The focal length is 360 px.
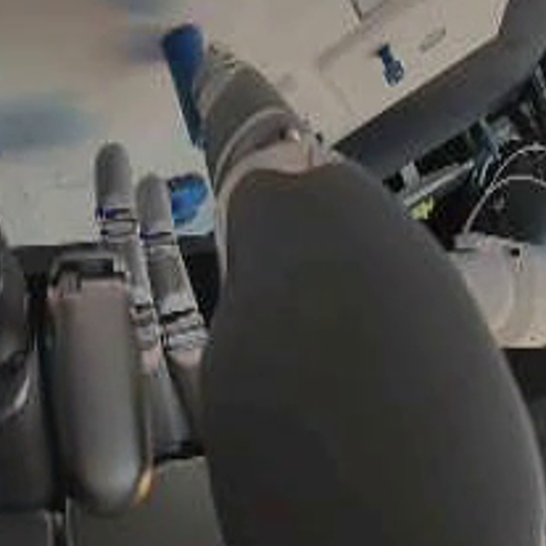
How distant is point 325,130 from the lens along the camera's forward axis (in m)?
0.309

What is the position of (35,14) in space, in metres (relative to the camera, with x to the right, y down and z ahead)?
(-0.081, -0.070, 0.091)

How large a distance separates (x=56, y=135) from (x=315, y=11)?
142 mm

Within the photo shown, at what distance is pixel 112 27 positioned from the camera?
0.115 metres

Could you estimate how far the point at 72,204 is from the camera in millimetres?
219

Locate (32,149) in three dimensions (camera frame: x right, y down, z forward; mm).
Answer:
(-120, -49, 148)

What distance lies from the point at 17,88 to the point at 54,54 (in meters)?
0.021

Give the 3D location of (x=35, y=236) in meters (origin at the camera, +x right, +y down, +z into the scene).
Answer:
(-0.179, -0.020, 0.230)

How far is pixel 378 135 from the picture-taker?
1.339 feet

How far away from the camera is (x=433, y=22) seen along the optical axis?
0.211 meters

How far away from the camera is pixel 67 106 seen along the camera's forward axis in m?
0.139

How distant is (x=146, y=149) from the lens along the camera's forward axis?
0.671 feet

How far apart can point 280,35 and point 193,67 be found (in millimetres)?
69

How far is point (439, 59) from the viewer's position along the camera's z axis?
278 millimetres

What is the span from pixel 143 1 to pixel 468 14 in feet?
0.799

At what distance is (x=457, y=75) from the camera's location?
339mm
